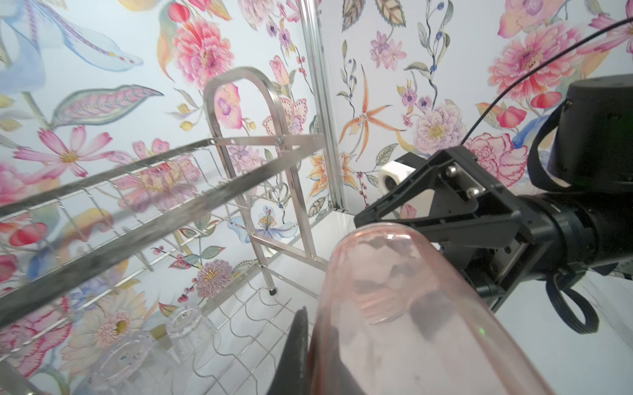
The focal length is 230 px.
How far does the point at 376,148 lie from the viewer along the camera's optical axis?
26.99 inches

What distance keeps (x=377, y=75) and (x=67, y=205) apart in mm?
681

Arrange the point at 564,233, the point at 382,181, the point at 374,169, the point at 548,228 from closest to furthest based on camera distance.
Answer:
the point at 548,228, the point at 564,233, the point at 382,181, the point at 374,169

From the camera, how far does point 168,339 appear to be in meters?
0.328

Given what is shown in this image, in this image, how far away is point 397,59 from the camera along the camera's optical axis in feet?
1.813

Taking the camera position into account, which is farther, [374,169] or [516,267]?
[374,169]

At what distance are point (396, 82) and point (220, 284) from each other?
2.112 feet

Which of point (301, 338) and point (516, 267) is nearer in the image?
point (301, 338)

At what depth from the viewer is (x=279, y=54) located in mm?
607

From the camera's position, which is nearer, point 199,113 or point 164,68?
point 164,68

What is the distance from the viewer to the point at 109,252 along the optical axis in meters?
0.111

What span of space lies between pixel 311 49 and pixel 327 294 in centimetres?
70.5

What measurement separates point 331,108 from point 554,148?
2.026 ft

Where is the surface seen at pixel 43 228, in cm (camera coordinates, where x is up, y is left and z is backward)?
(-4.5, 42.0, -34.8)

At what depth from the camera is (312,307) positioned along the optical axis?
1.529 feet

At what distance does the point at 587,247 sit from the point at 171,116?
0.584 m

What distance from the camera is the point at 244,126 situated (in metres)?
0.570

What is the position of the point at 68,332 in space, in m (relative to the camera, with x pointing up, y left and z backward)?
(-0.210, 0.413, -0.381)

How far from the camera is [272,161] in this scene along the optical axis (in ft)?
0.603

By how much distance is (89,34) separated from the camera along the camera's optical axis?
35.3 cm

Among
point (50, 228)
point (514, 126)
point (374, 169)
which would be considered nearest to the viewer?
point (50, 228)

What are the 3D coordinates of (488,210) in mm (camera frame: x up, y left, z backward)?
(-7, -93, -126)

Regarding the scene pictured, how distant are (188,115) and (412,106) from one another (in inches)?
20.42
